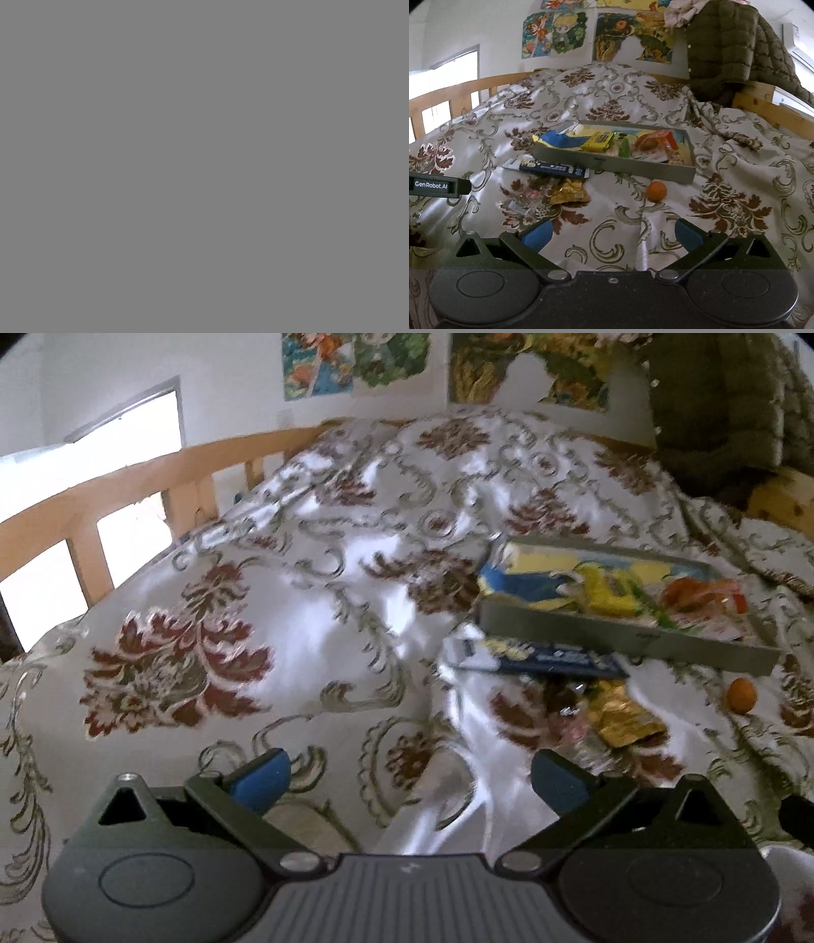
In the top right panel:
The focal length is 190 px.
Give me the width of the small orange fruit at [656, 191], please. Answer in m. 0.039 metres.
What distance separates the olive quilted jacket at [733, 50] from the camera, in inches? 21.3 inches.
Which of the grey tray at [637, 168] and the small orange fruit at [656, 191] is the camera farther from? The grey tray.
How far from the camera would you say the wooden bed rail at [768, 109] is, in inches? 17.2 inches.
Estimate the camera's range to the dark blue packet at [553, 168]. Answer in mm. 347 millimetres.
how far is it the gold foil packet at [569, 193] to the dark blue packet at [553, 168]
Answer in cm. 7.0 centimetres.
